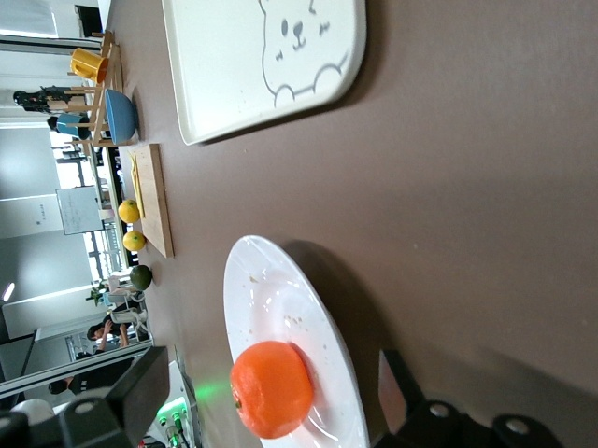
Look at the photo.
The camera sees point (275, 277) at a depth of 30.6 cm.
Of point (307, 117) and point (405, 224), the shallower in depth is point (405, 224).
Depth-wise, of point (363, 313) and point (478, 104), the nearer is point (478, 104).
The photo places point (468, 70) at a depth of 14.6 cm.
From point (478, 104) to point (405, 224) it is 6.8 cm.
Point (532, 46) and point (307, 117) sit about 14.8 cm from each other.
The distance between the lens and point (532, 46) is 12.5 cm.
